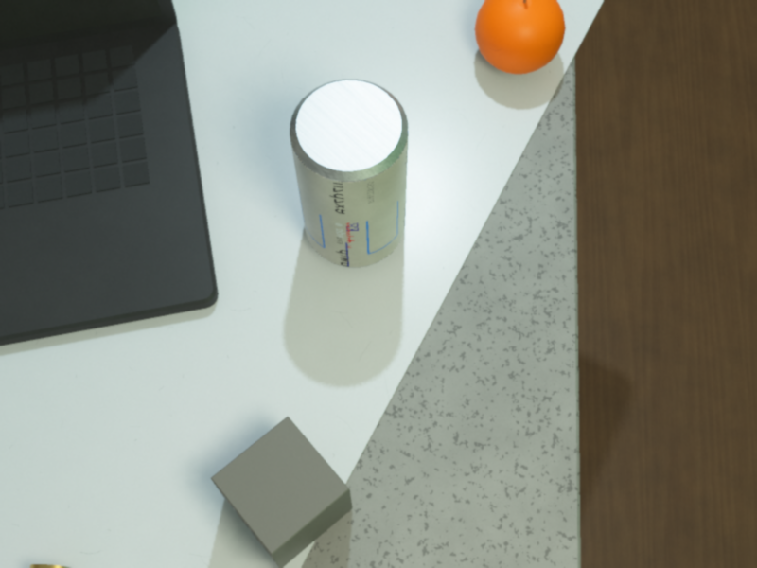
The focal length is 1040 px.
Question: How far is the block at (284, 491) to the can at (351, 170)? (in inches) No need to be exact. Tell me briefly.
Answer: Approximately 7 in.

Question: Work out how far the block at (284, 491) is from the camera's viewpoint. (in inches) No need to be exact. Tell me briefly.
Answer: I'd say 22 in.

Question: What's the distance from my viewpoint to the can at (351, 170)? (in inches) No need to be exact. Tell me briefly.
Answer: Roughly 22 in.

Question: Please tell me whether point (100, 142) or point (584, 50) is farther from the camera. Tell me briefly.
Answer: I'd go with point (584, 50).

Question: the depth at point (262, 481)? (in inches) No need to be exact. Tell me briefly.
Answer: I'd estimate 22 in.

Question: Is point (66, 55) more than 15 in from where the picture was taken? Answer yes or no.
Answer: yes

